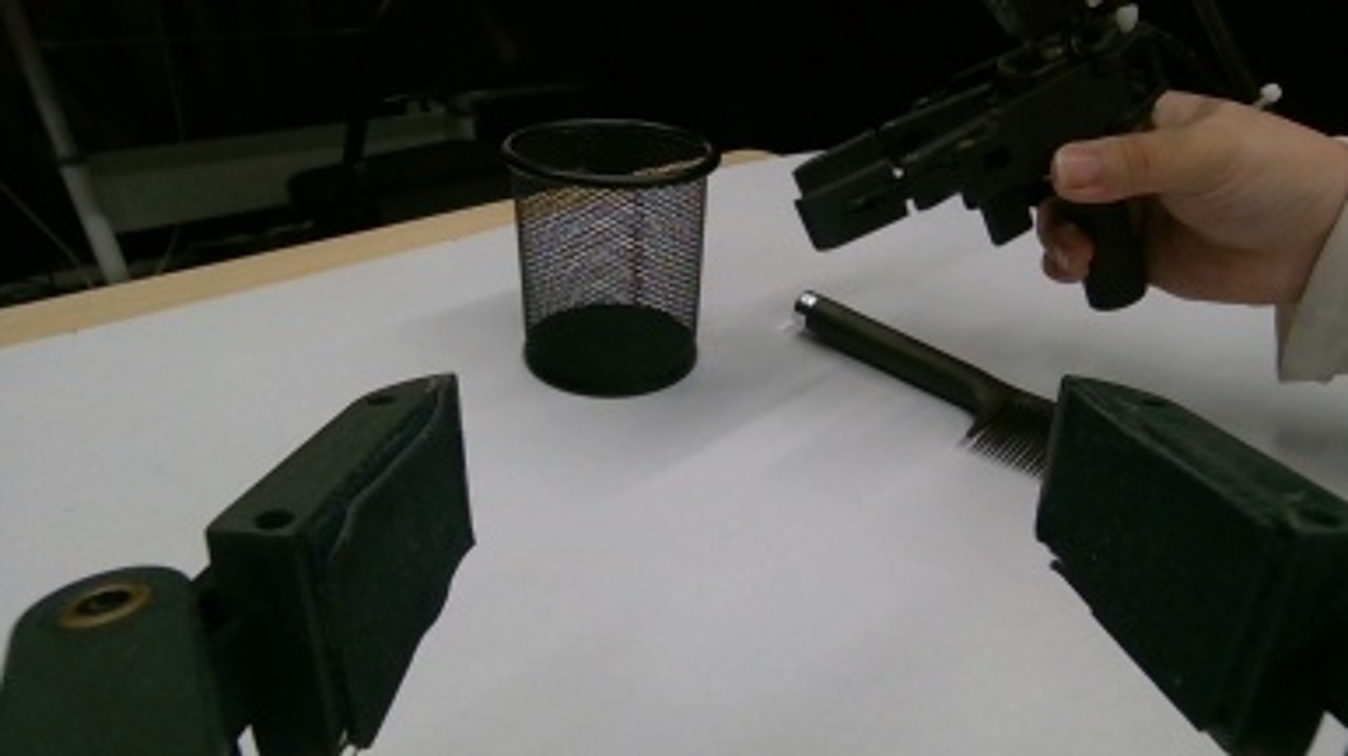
(1) To avoid crossing, the arm entering from the image's right edge should take which object, the comb or the cup?
Solution: the comb
(2) If a person described the cup as being to the left of the comb here, did they get it right?
Solution: yes
(3) In a y-up frame laid over the photo, is the y component of the offset vector from the cup toward the comb negative or positive?
Solution: negative
